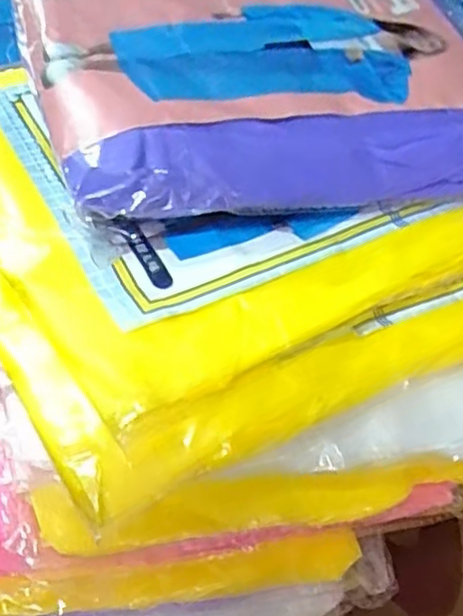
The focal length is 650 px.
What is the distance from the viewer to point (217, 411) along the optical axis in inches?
8.49

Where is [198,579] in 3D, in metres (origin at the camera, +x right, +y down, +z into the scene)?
(-0.015, 0.120, 0.283)

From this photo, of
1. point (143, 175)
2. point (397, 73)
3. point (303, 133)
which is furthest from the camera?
point (397, 73)

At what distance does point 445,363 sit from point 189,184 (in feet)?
0.41

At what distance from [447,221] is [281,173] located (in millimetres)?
78

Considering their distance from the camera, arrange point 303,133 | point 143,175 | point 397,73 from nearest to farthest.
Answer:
point 143,175 → point 303,133 → point 397,73

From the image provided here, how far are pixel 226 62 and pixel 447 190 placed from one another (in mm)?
107

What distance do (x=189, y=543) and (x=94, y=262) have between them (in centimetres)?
12.0

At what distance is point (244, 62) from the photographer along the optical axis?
0.915 feet

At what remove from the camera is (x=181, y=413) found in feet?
0.69

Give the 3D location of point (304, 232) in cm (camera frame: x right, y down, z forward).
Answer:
(2.8, -3.0, 26.2)

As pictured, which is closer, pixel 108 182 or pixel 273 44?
pixel 108 182

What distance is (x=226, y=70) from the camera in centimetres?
27.2

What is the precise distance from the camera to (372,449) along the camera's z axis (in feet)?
0.85

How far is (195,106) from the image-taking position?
0.830 ft

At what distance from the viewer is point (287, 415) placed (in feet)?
0.75

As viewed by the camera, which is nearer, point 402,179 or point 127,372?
point 127,372

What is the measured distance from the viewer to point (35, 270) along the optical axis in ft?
0.73

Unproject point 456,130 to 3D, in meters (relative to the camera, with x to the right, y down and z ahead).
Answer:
(0.094, -0.074, 0.287)

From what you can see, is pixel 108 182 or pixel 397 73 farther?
pixel 397 73

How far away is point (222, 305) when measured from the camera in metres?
0.23

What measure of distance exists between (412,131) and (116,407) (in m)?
0.17

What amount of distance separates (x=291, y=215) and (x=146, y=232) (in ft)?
0.19
